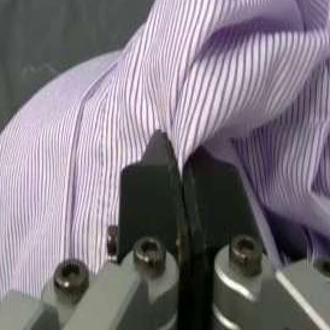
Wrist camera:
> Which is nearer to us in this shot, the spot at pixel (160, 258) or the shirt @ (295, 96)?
the spot at pixel (160, 258)
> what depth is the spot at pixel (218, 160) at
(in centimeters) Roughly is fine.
12 centimeters
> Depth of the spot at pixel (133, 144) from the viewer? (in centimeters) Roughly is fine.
15 centimeters
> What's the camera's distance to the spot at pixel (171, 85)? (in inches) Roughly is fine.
5 inches
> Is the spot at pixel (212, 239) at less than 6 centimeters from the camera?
no
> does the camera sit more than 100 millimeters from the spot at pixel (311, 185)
yes
